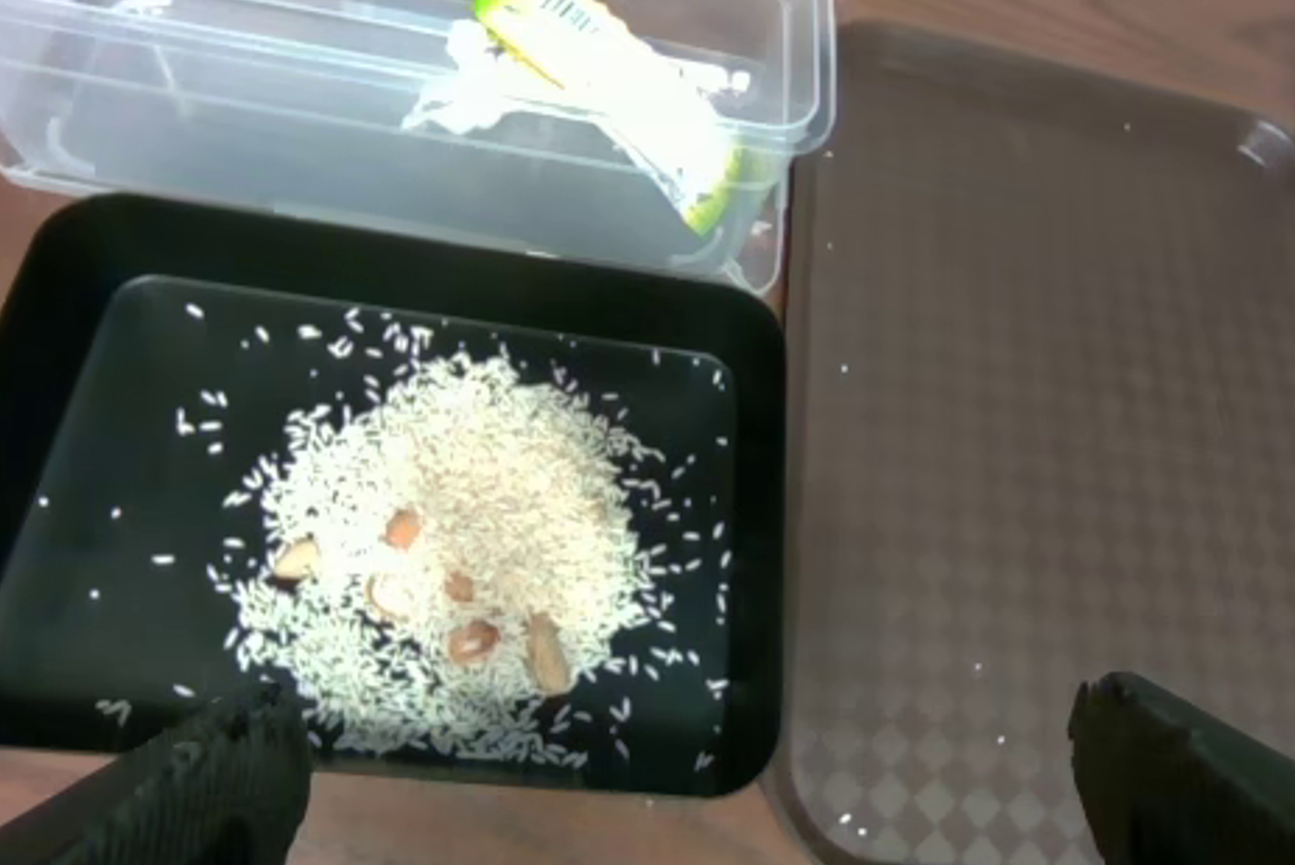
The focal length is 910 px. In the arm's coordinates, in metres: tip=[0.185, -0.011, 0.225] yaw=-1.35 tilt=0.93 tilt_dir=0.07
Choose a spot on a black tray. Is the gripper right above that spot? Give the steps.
Black tray: pixel (26, 622)
Spot straight below the gripper: (534, 808)
Gap right in the image: about -0.170 m
Gap up in the image: about 0.052 m
Image right, in the arm's axes = (cos(yaw), sin(yaw)) = (cos(-1.35), sin(-1.35)) = (0.219, -0.976)
Image up, in the arm's axes = (-sin(yaw), cos(yaw)) = (0.976, 0.219)
Move = gap right * image right + gap up * image up = -0.170 * (0.219, -0.976) + 0.052 * (0.976, 0.219) = (0.014, 0.177) m
New position = tip + move = (0.185, -0.011) + (0.014, 0.177) = (0.199, 0.166) m
Length of the move = sqrt(0.014^2 + 0.177^2) = 0.178 m
Lined up (within 0.02 m)? 0.178 >= 0.02, so no
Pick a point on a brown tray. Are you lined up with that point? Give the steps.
Brown tray: pixel (1103, 491)
Spot straight below the gripper: (534, 808)
Gap right in the image: about 0.235 m
Gap up in the image: about 0.131 m
Image right, in the arm's axes = (cos(yaw), sin(yaw)) = (cos(-1.35), sin(-1.35)) = (0.219, -0.976)
Image up, in the arm's axes = (-sin(yaw), cos(yaw)) = (0.976, 0.219)
Move = gap right * image right + gap up * image up = 0.235 * (0.219, -0.976) + 0.131 * (0.976, 0.219) = (0.179, -0.201) m
New position = tip + move = (0.185, -0.011) + (0.179, -0.201) = (0.364, -0.212) m
Length of the move = sqrt(0.179^2 + (-0.201)^2) = 0.269 m
Lined up (within 0.02 m)? 0.269 >= 0.02, so no
